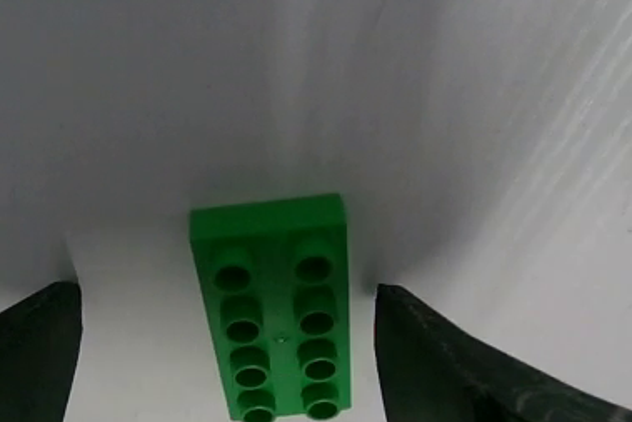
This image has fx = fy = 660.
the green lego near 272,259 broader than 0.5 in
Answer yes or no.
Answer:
Yes.
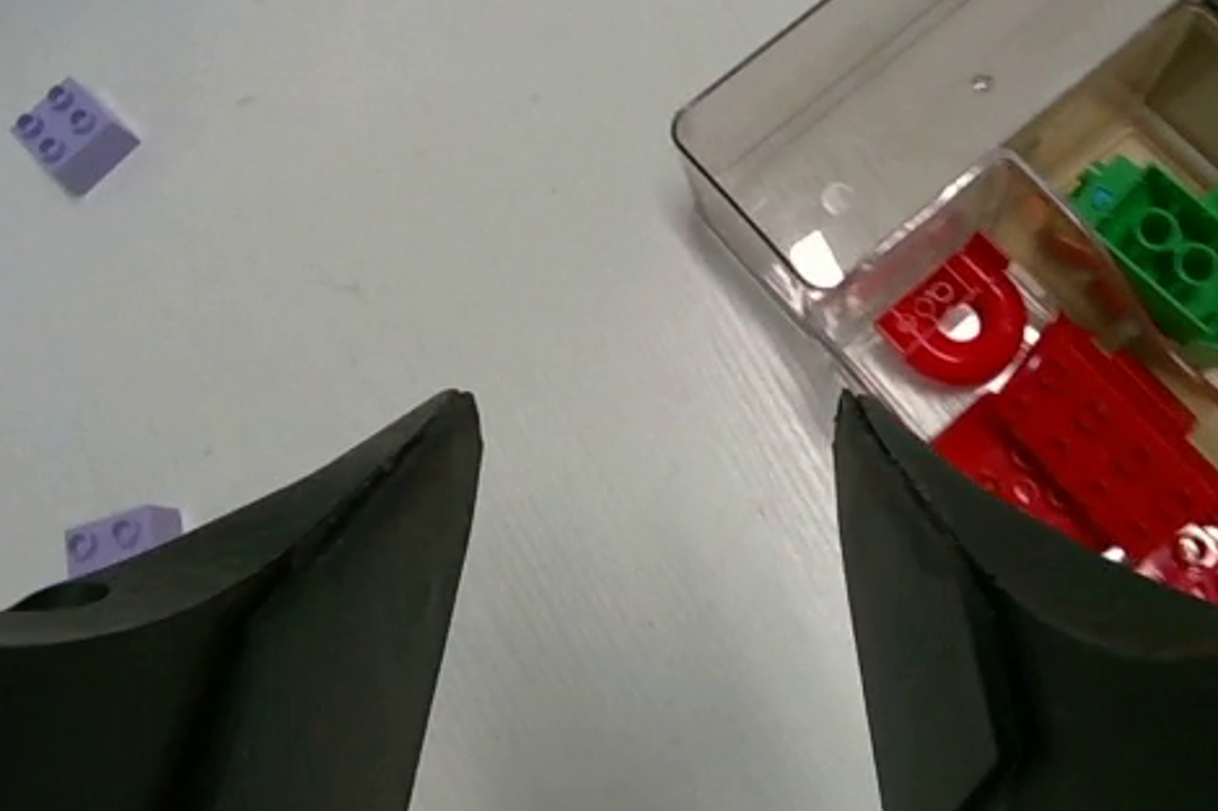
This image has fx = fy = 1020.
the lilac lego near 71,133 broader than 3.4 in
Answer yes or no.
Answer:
No.
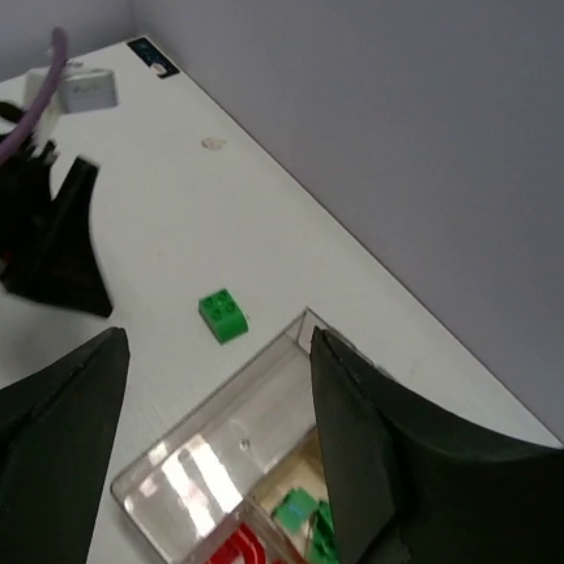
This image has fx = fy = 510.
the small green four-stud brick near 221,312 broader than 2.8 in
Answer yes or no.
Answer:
No.
